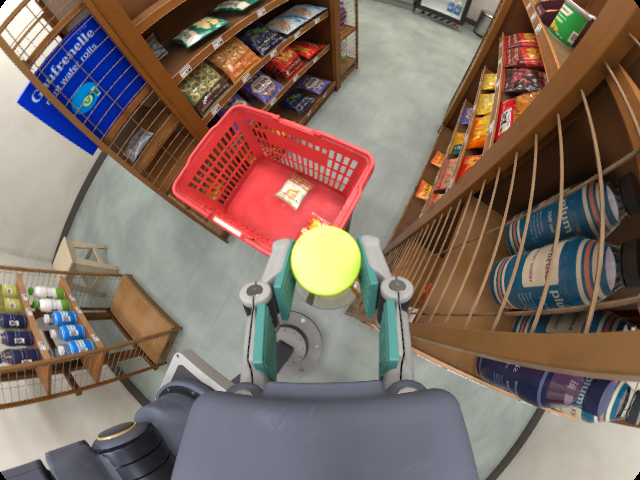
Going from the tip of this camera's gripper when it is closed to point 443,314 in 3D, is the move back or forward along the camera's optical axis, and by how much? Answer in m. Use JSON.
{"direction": "forward", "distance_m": 0.078}

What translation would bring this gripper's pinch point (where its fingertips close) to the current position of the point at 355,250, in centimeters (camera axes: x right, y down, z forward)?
(1.5, -1.0, -1.0)

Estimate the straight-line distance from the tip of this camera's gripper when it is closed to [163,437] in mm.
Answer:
262

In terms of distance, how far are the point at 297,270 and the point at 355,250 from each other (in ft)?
0.106

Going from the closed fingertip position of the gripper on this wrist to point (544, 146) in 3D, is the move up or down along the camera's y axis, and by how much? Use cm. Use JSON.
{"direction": "up", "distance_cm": 12.7}

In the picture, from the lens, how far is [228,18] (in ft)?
1.955

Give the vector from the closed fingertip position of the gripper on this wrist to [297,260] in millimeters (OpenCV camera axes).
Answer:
(-16, -5, -10)

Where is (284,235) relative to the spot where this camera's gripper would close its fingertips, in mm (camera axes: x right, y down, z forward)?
(-123, -31, 658)

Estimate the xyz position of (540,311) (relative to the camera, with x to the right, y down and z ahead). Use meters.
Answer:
(0.122, 0.039, 0.087)

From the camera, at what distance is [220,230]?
3.946ft

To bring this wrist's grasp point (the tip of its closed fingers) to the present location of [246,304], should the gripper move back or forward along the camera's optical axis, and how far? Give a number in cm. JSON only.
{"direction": "back", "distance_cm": 3.9}

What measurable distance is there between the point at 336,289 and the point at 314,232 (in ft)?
0.107

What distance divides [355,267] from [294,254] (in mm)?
33

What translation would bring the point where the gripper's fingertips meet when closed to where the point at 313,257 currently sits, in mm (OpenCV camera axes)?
(-7, -7, -10)

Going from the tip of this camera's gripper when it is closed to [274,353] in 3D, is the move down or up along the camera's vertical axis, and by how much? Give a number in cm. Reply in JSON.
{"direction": "down", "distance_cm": 3.3}

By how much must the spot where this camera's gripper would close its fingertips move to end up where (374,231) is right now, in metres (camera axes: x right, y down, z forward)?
(0.297, -0.063, 1.156)

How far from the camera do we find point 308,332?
3.804ft

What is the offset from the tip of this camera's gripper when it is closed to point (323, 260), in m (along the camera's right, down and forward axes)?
(-0.002, -0.005, -0.010)

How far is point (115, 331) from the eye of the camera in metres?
1.262

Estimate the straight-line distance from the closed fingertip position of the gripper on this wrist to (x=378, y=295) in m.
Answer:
0.035
